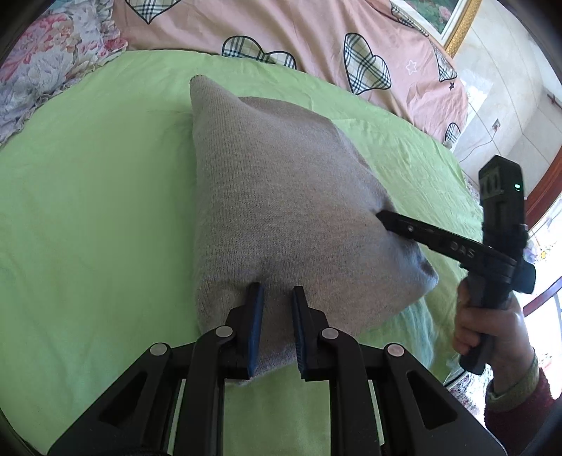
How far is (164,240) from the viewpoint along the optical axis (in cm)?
14.3

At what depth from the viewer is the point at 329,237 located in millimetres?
144

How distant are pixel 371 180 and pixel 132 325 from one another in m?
0.246

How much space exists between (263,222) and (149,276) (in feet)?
0.275

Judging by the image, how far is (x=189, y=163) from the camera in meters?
0.196

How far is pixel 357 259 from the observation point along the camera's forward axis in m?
0.150

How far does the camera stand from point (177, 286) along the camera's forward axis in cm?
12.8

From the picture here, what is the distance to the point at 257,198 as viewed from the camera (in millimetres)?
129

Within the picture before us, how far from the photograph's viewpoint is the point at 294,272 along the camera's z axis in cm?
12.8

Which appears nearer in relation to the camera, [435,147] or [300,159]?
[300,159]

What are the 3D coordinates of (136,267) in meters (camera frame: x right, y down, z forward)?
(-0.095, 0.021, 0.123)

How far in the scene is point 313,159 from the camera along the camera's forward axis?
178 mm

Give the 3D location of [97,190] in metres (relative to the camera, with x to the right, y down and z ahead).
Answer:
(-0.157, -0.040, 0.140)

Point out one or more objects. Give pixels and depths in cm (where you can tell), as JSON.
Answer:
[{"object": "grey knit garment", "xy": [281, 210], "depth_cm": 13.3}, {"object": "tiled wall", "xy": [509, 105]}, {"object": "floral pillow", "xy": [46, 63]}, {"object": "green sheet", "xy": [88, 210]}]

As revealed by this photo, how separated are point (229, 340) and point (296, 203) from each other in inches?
3.76

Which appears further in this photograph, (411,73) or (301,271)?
(411,73)

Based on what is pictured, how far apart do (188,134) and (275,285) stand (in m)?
0.205

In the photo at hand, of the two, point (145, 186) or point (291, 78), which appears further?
point (291, 78)
